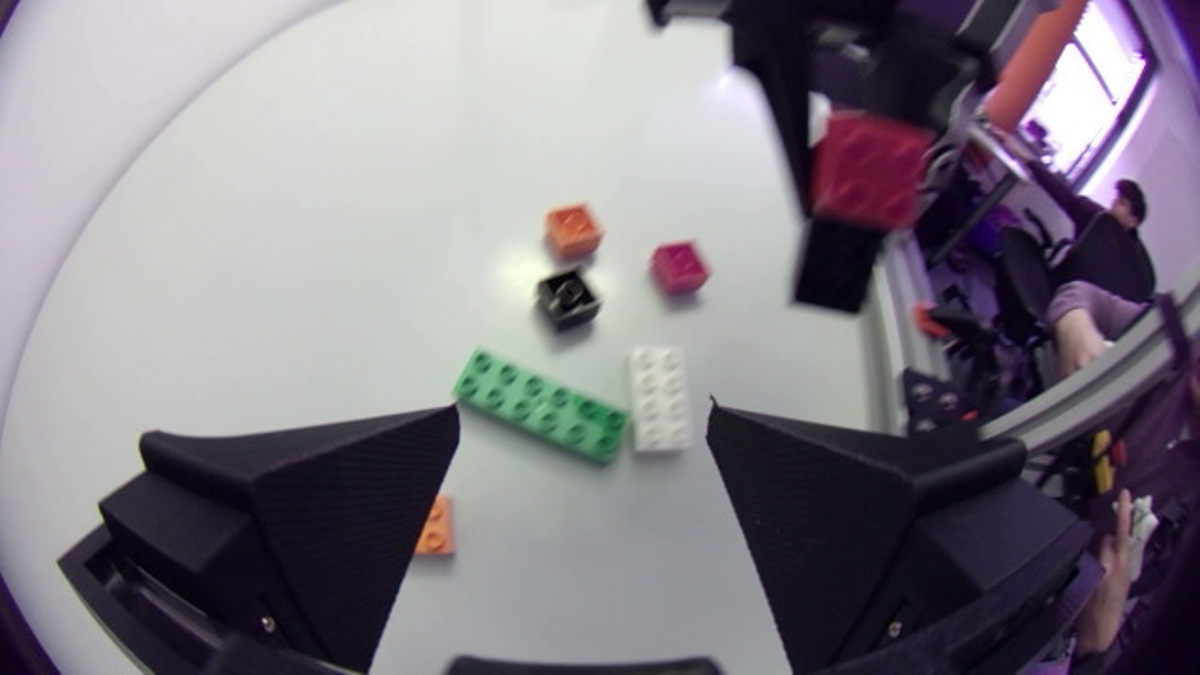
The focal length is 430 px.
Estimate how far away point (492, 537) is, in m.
0.209
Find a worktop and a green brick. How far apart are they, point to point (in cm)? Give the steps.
Worktop: at (282, 224), depth ≈ 29.5 cm
Green brick: at (540, 405), depth ≈ 23.6 cm
Gap in the image plane ≈ 26.4 cm
Depth gap = 29.5 − 23.6 = 5.9 cm
Distance = √(gap in the image plane² + depth gap²) = √(26.4² + 5.9²) = 27.1 cm
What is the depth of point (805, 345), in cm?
31.4
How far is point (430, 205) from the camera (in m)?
0.328
